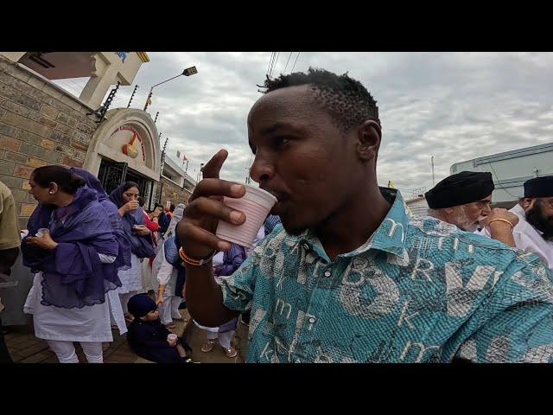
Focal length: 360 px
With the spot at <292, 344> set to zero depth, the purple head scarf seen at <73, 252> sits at forty-nine inches.
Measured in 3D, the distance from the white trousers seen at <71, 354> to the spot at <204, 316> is seventy-one inches.
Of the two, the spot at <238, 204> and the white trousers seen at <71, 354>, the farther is the white trousers seen at <71, 354>.
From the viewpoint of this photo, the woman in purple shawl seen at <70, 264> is eighty-four inches away.
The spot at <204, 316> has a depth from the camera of forty-two inches.
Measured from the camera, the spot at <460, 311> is thirty-one inches away.
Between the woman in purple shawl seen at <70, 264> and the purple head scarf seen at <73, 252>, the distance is three inches.
